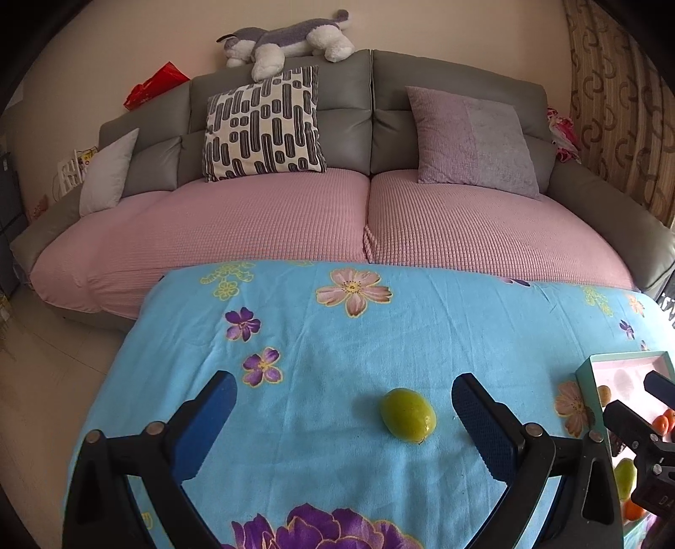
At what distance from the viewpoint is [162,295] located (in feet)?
1.01

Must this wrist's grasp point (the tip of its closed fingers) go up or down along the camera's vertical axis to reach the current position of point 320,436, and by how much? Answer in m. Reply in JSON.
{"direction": "down", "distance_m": 0.079}

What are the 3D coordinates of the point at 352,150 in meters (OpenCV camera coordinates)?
(0.034, -0.494, 0.767)

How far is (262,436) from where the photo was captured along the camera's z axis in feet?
0.61

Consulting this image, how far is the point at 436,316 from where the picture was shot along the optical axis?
0.928ft

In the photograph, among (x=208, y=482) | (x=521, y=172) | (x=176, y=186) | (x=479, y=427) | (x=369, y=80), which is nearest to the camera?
(x=479, y=427)

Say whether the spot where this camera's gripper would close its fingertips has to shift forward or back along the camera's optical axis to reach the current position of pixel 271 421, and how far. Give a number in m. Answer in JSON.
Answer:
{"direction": "forward", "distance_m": 0.067}

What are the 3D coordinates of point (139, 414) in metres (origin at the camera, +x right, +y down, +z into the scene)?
(-0.200, 0.115, 0.177)

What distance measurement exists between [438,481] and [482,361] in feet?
0.44

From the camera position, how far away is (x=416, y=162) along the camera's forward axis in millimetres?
750

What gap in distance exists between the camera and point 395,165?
2.561 feet

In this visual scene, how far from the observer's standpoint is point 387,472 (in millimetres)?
168

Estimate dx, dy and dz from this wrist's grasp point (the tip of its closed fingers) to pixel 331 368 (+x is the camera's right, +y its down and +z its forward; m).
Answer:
(-0.010, 0.031, 0.108)

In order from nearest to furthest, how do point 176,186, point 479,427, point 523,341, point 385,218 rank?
1. point 479,427
2. point 523,341
3. point 385,218
4. point 176,186

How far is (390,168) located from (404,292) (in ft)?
2.14

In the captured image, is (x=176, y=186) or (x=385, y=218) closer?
(x=385, y=218)

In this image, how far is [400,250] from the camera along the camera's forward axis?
1.385 feet

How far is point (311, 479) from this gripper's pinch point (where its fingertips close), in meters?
0.11

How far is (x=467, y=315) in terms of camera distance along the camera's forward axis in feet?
0.93

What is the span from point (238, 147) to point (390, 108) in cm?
55.1

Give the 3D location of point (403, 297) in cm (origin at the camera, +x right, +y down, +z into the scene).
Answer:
(7.3, 0.0, 30.5)

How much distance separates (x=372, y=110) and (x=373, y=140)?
13.2cm

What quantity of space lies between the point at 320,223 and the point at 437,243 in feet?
0.70

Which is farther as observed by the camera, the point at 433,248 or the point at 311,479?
the point at 433,248

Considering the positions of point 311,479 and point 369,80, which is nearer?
point 311,479

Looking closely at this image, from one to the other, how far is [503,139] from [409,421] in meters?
0.81

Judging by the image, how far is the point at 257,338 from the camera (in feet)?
0.86
